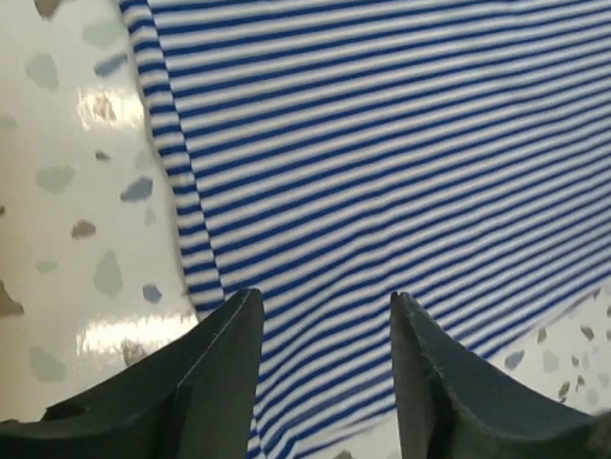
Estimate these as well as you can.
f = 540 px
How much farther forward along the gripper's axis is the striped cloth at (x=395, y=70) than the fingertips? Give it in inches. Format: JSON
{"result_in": 7.5}
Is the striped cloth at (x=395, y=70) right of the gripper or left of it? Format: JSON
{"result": "right"}
